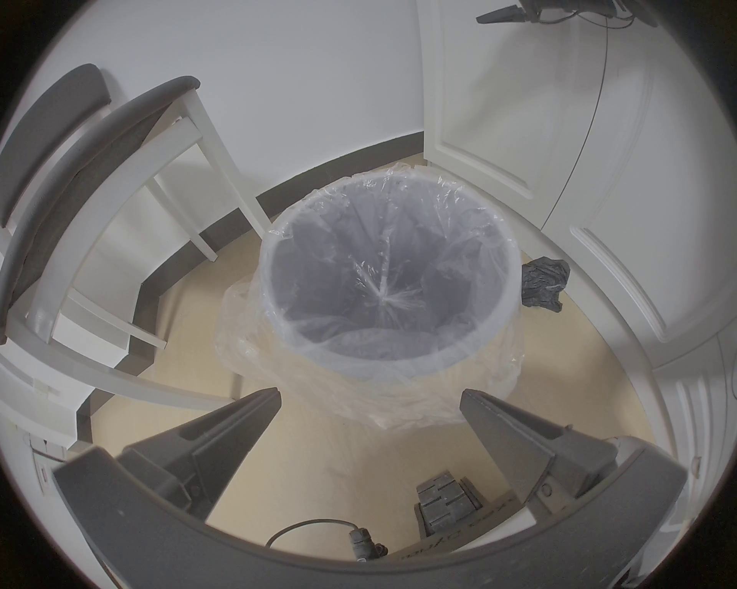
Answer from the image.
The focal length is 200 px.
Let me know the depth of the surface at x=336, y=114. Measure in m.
Approx. 0.486 m
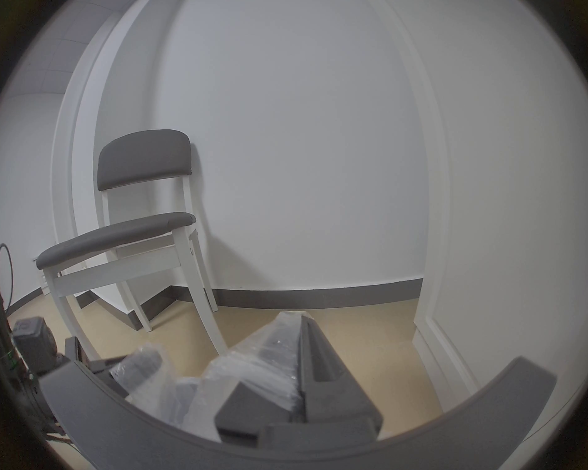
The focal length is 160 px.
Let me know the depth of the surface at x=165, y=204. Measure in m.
Approx. 0.612 m
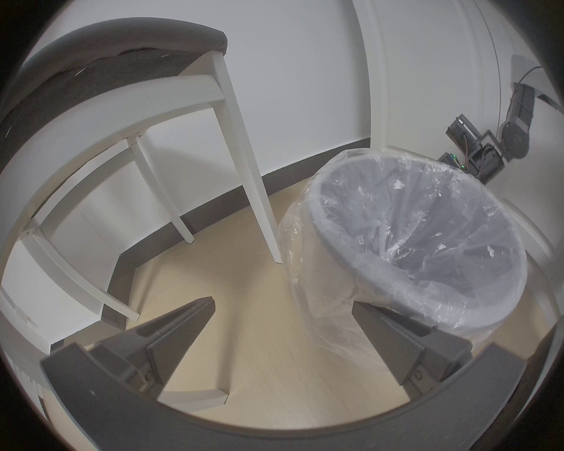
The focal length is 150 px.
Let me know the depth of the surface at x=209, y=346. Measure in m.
Approx. 0.254 m
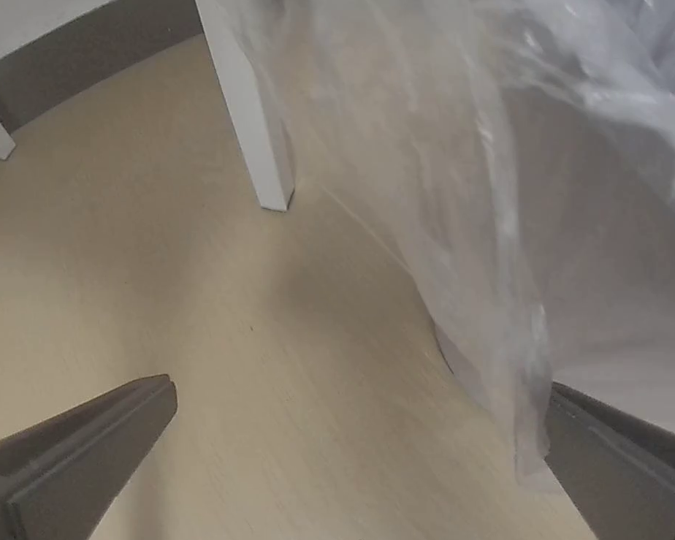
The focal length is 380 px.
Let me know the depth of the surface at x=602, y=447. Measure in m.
Approx. 0.064 m
